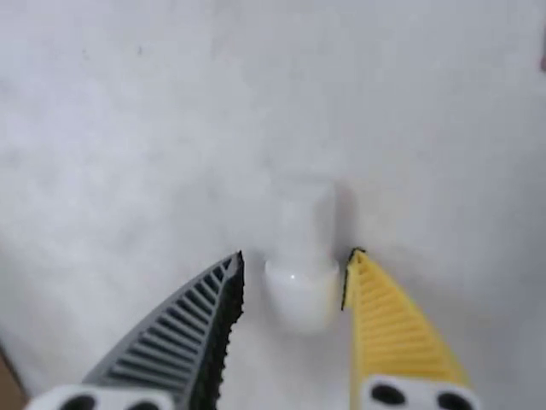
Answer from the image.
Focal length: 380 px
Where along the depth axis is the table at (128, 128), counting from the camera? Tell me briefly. Somewhere near 117 mm.
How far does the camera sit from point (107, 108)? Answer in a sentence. Point (107, 108) sits about 116 mm away.
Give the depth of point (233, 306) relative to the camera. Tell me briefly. Approximately 112 mm.
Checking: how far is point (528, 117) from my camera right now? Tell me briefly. Close to 107 mm.
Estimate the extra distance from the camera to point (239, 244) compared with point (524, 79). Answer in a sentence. My estimate is 25 mm.
